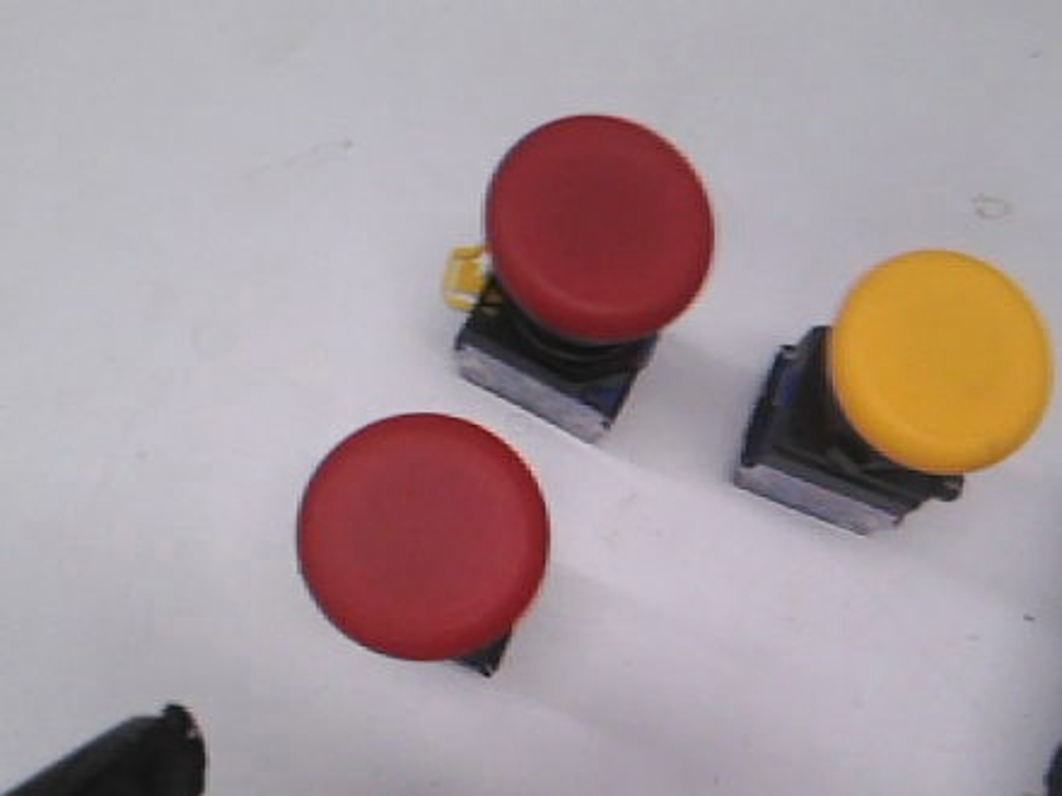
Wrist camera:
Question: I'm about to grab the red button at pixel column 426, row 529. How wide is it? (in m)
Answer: 0.038

